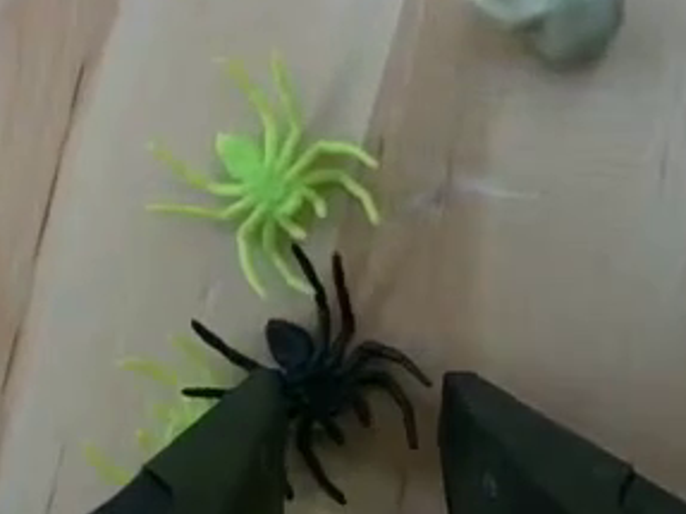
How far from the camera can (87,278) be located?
0.12 m

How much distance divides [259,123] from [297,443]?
0.154 ft

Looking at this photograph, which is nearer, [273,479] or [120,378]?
[273,479]

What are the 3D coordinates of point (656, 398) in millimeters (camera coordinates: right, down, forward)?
(41, 19, 104)

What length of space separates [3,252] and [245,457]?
2.62 inches

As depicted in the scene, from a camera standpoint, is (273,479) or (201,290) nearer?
(273,479)

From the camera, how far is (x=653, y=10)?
0.343ft

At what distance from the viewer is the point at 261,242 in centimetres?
11.3

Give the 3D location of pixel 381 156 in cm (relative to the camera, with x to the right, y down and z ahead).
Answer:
(0.5, -1.4, 11.1)

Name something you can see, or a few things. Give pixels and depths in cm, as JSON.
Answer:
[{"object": "black spider", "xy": [326, 374], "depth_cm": 11.1}, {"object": "lime green spider", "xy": [276, 194], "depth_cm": 11.3}]

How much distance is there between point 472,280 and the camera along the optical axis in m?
0.11

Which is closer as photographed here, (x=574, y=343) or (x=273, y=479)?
(x=273, y=479)

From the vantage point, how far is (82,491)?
0.390 feet

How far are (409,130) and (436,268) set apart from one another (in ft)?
0.07

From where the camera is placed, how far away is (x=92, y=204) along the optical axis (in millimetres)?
119

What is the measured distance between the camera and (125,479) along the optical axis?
0.12m

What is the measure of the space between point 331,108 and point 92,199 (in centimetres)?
4.0

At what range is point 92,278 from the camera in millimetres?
119
